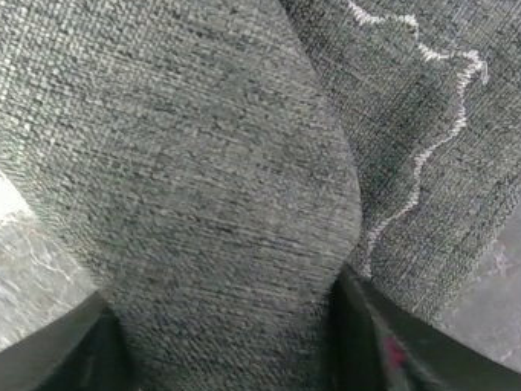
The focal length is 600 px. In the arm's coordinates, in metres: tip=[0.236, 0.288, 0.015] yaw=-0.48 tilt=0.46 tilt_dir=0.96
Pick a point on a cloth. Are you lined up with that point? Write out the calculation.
Cloth: pixel (246, 67)
Going straight down, the gripper lands at: (238, 275)
Offset right in the picture: about 0.001 m
Offset up in the picture: about 0.056 m
Picture right, in the arm's axes = (cos(yaw), sin(yaw)) = (cos(-0.48), sin(-0.48)) = (0.887, -0.462)
Picture up, in the arm's axes = (-sin(yaw), cos(yaw)) = (0.462, 0.887)
Move = offset right * picture right + offset up * picture up = 0.001 * (0.887, -0.462) + 0.056 * (0.462, 0.887) = (0.027, 0.049) m
Target = tip + move = (0.236, 0.288) + (0.027, 0.049) = (0.263, 0.337) m
Distance to move = sqrt(0.027^2 + 0.049^2) = 0.056 m
Lined up (within 0.02 m)? 0.056 >= 0.02, so no
